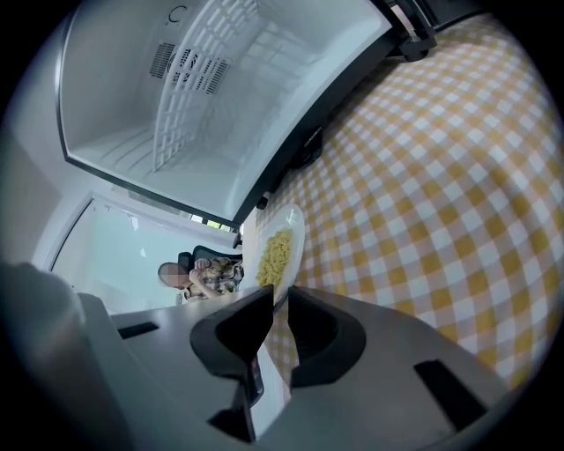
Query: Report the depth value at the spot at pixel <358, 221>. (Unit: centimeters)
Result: 9.8 centimeters
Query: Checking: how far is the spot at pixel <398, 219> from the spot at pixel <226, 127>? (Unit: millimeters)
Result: 389 millimeters
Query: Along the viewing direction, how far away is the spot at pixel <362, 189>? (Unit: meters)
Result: 0.101 meters
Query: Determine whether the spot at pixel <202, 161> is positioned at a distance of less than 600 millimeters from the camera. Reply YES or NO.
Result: YES
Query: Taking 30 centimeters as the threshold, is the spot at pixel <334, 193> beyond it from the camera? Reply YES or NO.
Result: NO
